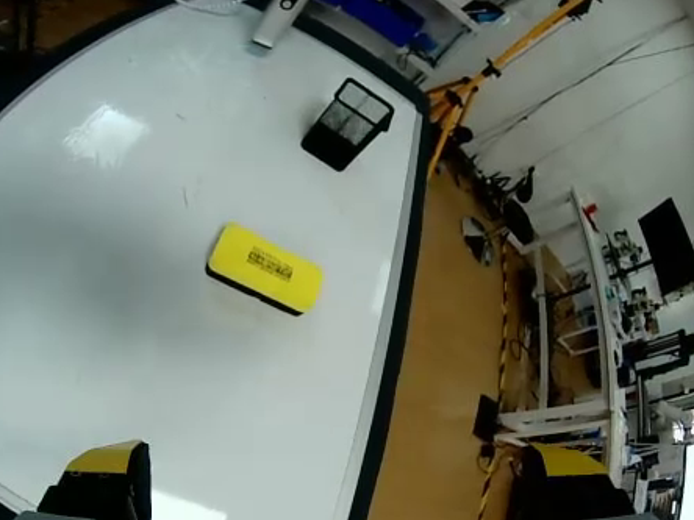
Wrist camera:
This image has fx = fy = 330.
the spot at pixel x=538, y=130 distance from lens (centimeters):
222
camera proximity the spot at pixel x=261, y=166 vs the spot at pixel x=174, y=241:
spot at pixel x=174, y=241
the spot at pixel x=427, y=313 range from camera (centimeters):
161
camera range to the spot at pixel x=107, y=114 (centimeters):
29
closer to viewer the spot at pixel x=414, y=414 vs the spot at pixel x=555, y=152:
spot at pixel x=414, y=414
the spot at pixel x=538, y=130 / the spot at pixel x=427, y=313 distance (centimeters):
189
